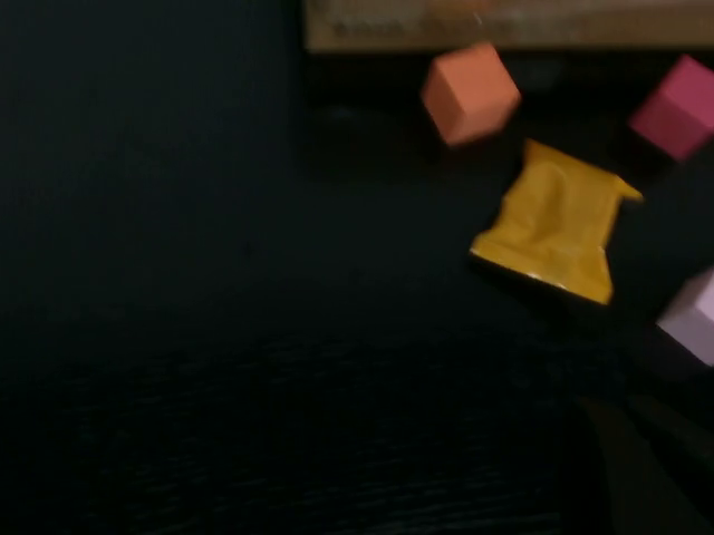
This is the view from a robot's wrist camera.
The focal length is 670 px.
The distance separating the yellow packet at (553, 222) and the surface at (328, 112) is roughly 14.5 cm.
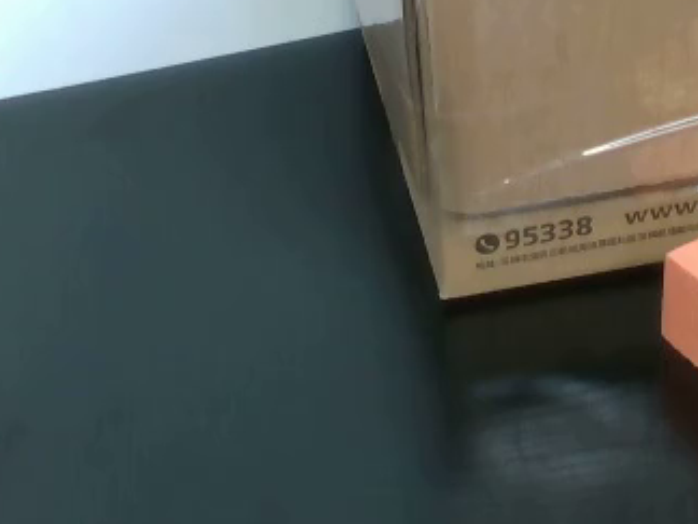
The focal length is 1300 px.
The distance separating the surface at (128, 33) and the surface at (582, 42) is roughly 29.0 cm.
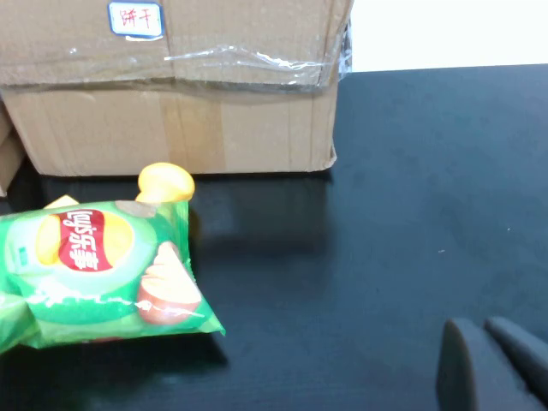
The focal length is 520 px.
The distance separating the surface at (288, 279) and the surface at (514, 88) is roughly 39.2 cm.
